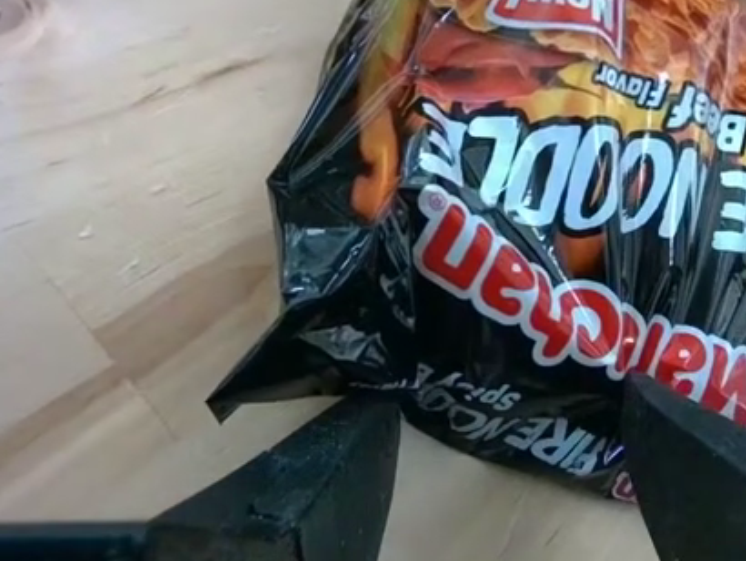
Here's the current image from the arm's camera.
Aligning the fingers with the packet at pixel [557, 190], as seen in the wrist camera, takes a vertical move of 0.04 m up.
The distance from the camera to the packet at pixel [557, 190] comes out to 0.09 m.
